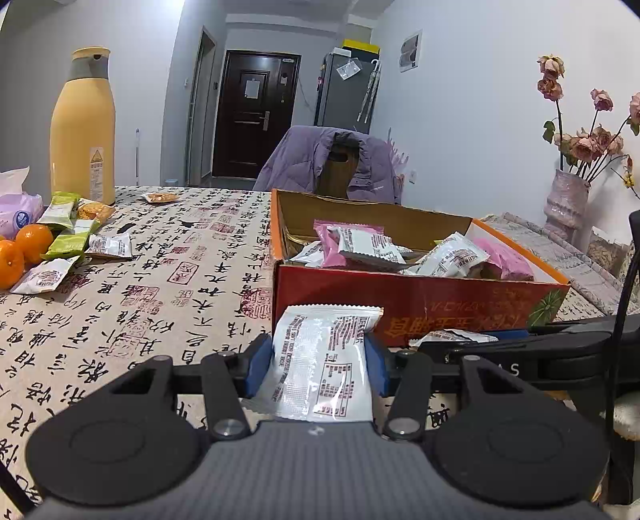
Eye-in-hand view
| sensor-to-red box @ (420,304) distance (centimeters) | 22 |
| the surface at (391,75) vs the surface at (152,234) depth delta (centimeters) | 193 |
| direct distance the red box @ (420,304)–the surface at (391,75) (centimeters) | 283 |
| farther of the surface at (365,119) and the white snack packet @ (324,360) | surface at (365,119) |
| estimated depth of the surface at (200,66) (centimeters) | 301 |
